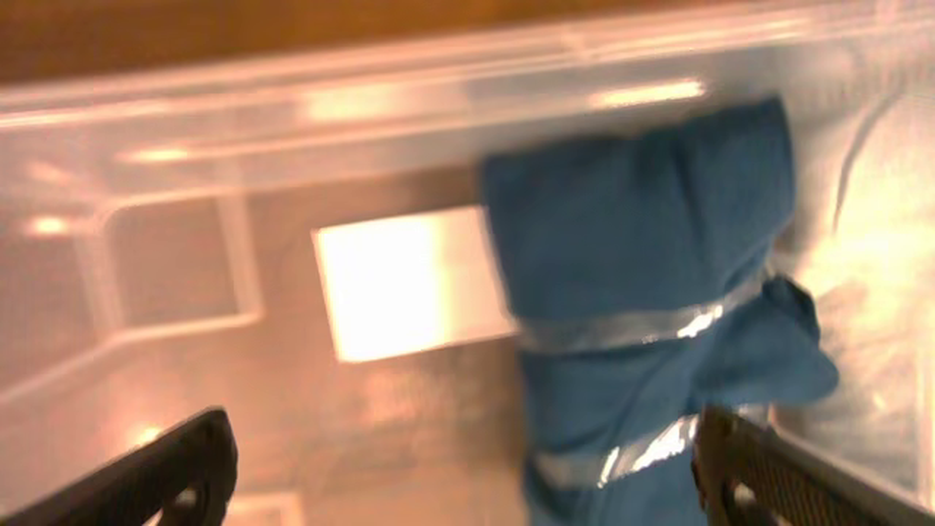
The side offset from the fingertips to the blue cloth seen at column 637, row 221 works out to 2.5 in right.
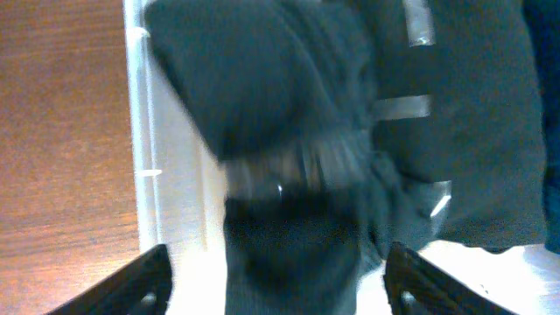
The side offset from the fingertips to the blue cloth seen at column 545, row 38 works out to 6.6 in right.
